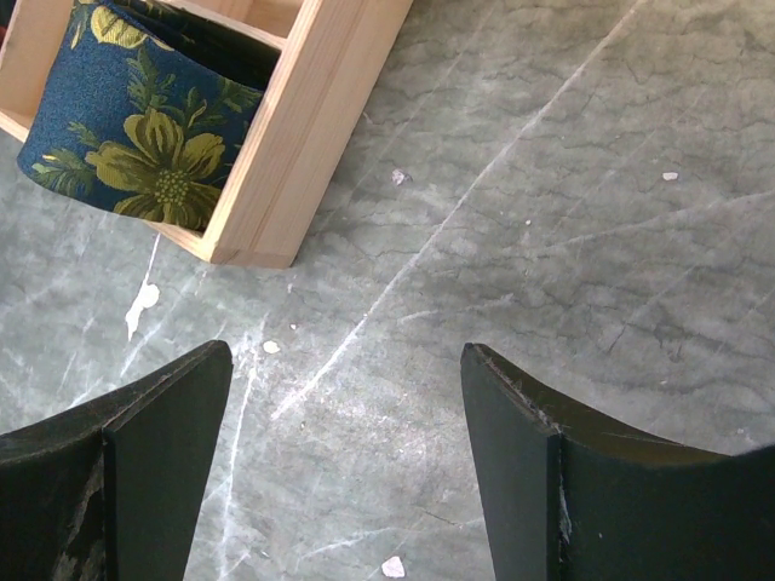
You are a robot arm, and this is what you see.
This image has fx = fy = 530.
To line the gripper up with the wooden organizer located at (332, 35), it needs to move 6 millimetres left.
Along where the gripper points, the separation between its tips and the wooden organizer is 103 millimetres.
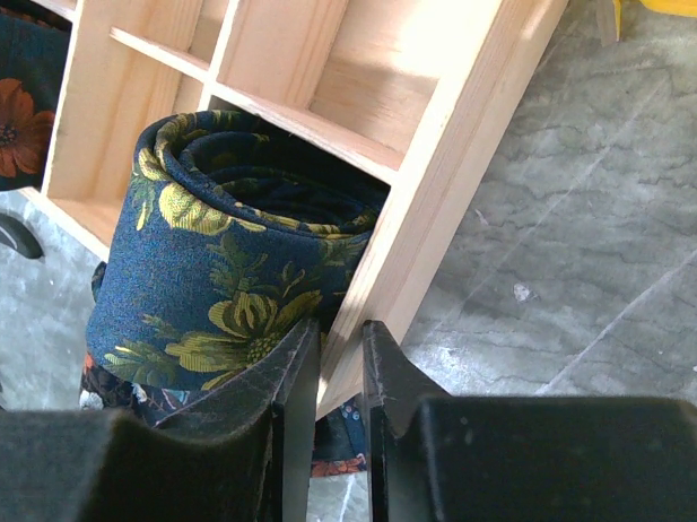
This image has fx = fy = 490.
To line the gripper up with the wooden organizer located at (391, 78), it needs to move 16 millimetres right.
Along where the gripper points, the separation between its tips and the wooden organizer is 90 millimetres.
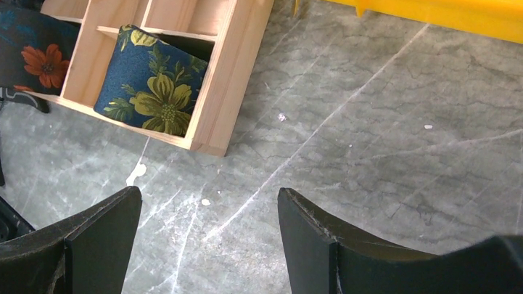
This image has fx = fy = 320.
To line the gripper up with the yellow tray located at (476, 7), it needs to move 129 millimetres right.
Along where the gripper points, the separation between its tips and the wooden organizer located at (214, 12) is 202 millimetres.
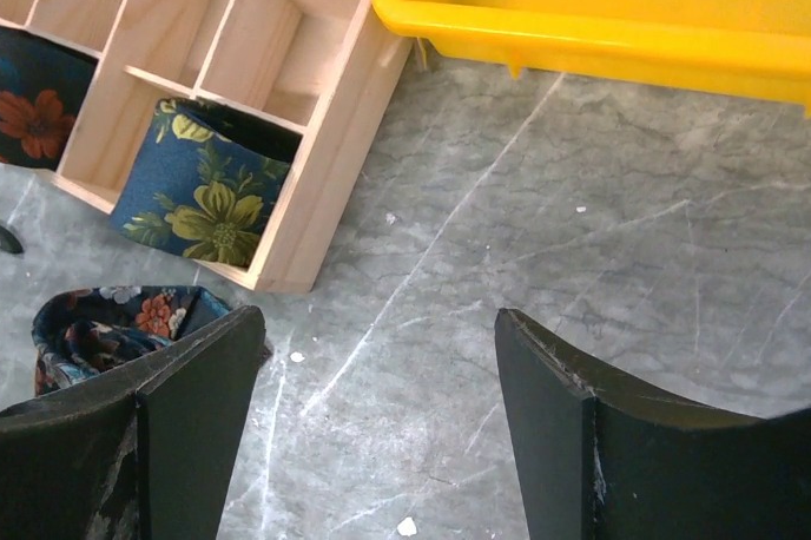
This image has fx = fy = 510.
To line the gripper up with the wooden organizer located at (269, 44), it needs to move 70 millimetres left.
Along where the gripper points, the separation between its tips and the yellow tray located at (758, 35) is 89 millimetres.
